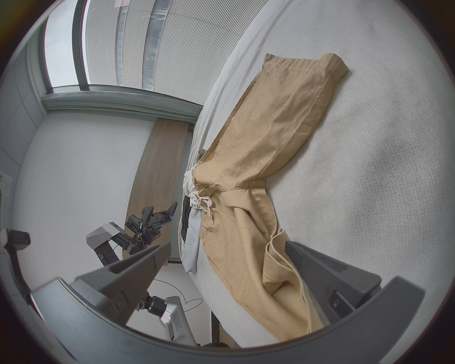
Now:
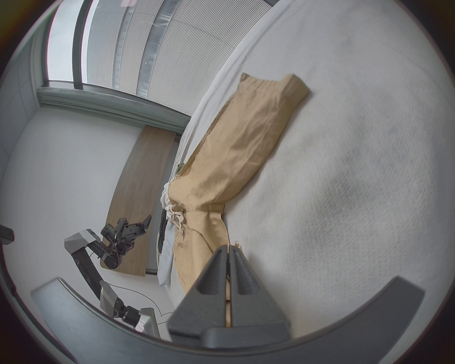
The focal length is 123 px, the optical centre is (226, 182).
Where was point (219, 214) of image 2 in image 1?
[262, 189]
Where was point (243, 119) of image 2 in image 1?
[279, 95]
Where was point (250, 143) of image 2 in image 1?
[297, 114]
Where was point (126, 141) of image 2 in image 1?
[139, 136]
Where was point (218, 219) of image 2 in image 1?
[262, 194]
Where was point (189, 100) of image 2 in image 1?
[199, 89]
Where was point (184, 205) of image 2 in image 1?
[219, 186]
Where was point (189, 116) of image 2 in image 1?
[201, 105]
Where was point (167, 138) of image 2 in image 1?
[181, 129]
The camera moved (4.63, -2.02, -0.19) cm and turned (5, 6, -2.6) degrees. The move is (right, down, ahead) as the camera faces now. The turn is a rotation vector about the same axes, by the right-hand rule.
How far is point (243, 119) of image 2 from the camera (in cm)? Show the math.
Same point in image 1: (279, 95)
Lens distortion: too large to triangulate
Estimated depth ~ 18.5 cm
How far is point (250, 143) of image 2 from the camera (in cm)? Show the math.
Same point in image 1: (297, 114)
Lens distortion: too large to triangulate
Estimated depth ~ 14.0 cm
